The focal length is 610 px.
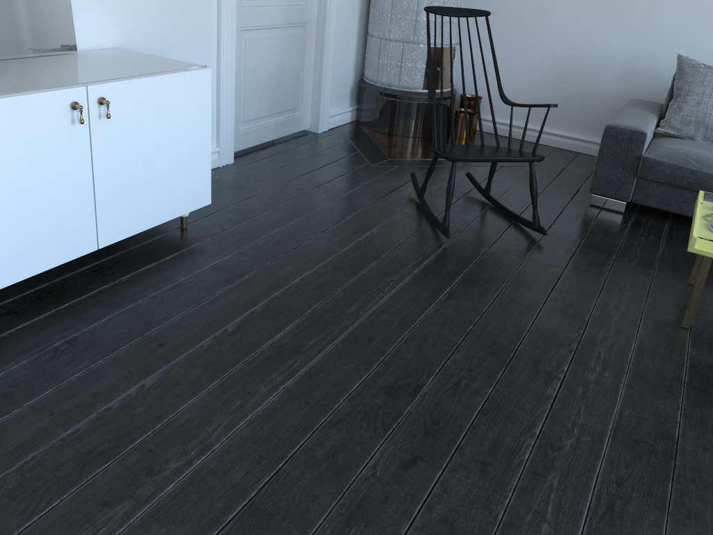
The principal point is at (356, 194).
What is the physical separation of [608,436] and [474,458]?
43 centimetres

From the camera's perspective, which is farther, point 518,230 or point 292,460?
point 518,230

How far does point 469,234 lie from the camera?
3002 millimetres

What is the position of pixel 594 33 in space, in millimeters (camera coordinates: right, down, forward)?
(1680, -1136, 4321)

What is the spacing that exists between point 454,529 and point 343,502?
0.26 meters

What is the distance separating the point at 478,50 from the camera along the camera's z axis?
478 centimetres

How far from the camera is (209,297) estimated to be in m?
2.26

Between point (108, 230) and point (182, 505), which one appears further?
point (108, 230)

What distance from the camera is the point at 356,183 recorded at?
3.53 m

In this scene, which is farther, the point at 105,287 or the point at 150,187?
the point at 150,187

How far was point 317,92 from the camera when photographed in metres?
4.35

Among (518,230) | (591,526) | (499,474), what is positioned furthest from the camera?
(518,230)

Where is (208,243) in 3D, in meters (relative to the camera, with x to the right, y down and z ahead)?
(-0.64, 0.21, 2.66)

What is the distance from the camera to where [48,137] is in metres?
1.98

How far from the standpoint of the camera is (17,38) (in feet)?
7.65

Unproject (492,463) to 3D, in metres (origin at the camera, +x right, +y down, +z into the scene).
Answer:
(0.36, 0.71, 1.62)

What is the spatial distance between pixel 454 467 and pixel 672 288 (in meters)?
1.56

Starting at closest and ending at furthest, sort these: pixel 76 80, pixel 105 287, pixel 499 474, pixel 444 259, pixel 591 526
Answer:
pixel 591 526 → pixel 499 474 → pixel 105 287 → pixel 444 259 → pixel 76 80

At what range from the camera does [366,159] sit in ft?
13.0

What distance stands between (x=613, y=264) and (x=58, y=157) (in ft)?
7.74

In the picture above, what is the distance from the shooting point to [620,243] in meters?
3.06

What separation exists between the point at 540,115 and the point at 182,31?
9.10 feet

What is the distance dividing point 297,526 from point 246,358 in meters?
0.64
